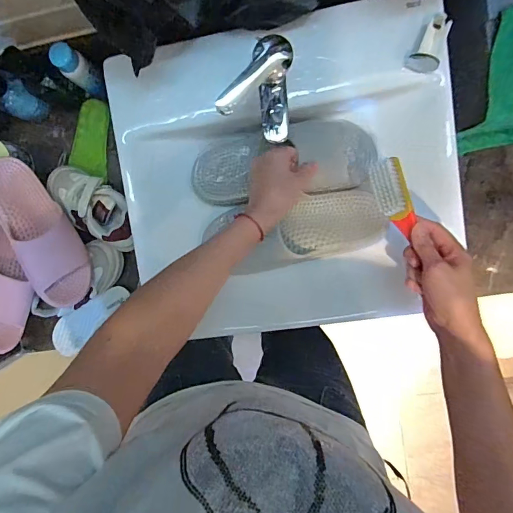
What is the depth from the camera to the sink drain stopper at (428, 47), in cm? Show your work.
Edge pixels: (445, 14), (413, 71)
Actual size across the line of sight ≈ 8.3 cm
Size in the image = √((445 - 413)² + (71 - 14)²) = 65 px
Focal length ≈ 400 px
Distance from the camera = focal length × actual size / size in the image = 400 × 8.3 / 65 = 51.1 cm
